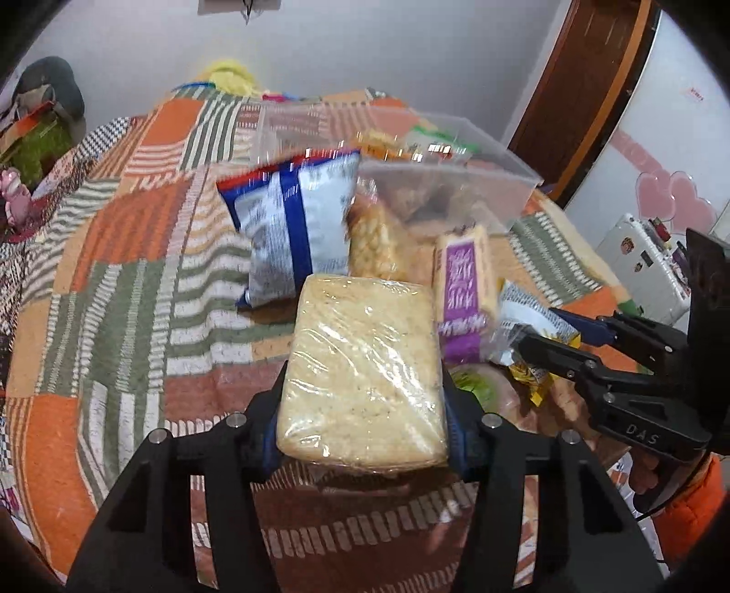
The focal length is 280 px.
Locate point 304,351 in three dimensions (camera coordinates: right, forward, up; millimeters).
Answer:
(-22, 96, -20)

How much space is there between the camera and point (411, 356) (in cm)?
10.0

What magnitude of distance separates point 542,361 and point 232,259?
0.222 m

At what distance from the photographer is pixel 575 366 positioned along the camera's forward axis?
4.51 inches

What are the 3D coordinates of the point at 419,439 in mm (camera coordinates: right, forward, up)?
(17, 80, -46)

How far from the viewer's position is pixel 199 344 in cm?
16.8

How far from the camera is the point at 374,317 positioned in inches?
4.28

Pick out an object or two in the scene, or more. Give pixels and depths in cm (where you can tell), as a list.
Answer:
- pale wrapped rice-cake block (366, 369): 9.5 cm
- white appliance (643, 260)

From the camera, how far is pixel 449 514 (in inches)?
4.00

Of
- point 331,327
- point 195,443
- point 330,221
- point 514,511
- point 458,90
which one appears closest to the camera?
point 514,511

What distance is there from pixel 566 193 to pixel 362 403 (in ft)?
4.671

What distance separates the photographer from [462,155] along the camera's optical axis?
8.48 inches

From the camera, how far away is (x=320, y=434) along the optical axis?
0.079m

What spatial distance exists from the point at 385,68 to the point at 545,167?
132.5cm

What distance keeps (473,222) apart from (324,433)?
0.751 ft

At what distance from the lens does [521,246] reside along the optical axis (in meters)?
0.257

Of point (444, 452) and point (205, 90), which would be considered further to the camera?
point (205, 90)

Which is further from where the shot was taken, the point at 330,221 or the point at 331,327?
the point at 330,221
